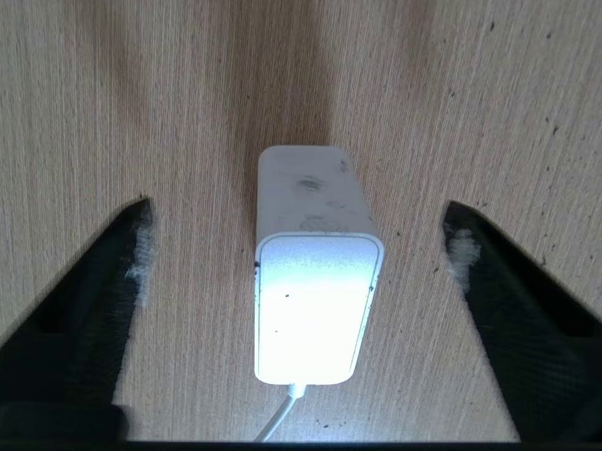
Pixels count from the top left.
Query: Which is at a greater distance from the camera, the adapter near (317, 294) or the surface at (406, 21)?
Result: surface at (406, 21)
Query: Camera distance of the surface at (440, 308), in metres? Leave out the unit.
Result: 0.184
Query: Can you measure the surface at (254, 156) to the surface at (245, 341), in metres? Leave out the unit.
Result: 0.084
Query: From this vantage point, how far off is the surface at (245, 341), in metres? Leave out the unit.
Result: 0.182
